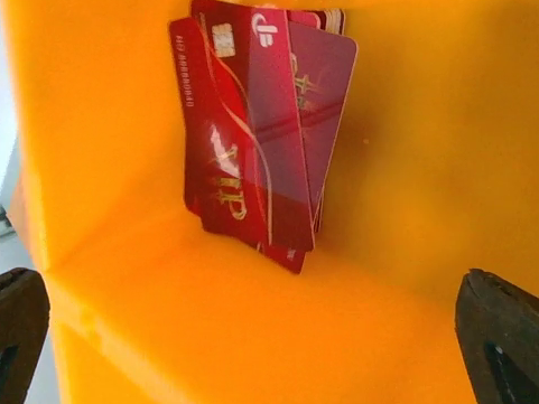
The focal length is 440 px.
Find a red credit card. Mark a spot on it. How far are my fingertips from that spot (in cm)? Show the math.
Where the fingertips would meet: at (251, 294), depth ~ 9.5 cm
Red credit card: at (248, 38), depth ~ 14.4 cm
Ahead = object depth - fingertip depth = 14.4 - 9.5 = 4.9 cm
Right of the fingertips ~ -0.1 cm
Down from the fingertips ~ -6.7 cm
Distance = sqrt(ahead**2 + right**2 + down**2) = sqrt(4.9**2 + (-0.1)**2 + (-6.7)**2) = 8.3 cm
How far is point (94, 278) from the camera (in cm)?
15.1
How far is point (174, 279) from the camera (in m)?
0.15
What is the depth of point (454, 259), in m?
0.14
